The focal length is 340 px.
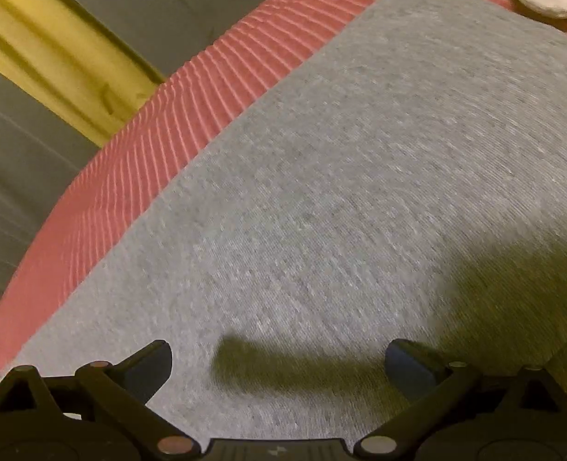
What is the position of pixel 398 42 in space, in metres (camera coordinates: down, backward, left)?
(-0.134, -0.211, -0.079)

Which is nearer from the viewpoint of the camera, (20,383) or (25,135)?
(20,383)

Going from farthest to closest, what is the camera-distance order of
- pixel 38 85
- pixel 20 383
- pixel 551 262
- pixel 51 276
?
1. pixel 38 85
2. pixel 51 276
3. pixel 551 262
4. pixel 20 383

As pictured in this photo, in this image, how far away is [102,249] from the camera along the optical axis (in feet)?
0.99

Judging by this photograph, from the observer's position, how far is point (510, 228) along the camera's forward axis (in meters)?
0.13

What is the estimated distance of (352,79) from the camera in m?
0.22

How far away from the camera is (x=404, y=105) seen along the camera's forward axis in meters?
0.19

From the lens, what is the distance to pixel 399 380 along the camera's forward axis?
10.7 centimetres

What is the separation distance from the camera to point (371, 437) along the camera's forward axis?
0.06m

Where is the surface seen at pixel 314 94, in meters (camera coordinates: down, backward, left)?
(-0.096, -0.233, -0.021)

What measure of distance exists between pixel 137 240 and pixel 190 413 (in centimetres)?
14.1

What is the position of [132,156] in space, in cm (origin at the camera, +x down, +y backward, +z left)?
(-8.4, -35.6, 16.6)

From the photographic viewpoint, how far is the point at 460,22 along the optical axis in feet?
0.62

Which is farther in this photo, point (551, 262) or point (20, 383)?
point (551, 262)

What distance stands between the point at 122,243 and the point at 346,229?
18.3cm

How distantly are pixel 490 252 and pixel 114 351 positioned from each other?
237 mm

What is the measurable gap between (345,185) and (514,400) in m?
0.14

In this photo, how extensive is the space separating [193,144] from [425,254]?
217 millimetres

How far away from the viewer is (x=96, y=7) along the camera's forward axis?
29.46 inches

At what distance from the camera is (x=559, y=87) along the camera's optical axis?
13.3cm

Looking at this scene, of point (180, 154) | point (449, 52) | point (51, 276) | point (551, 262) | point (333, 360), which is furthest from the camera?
point (51, 276)

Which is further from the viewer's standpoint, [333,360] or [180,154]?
[180,154]

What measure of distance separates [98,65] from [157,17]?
23.1 centimetres
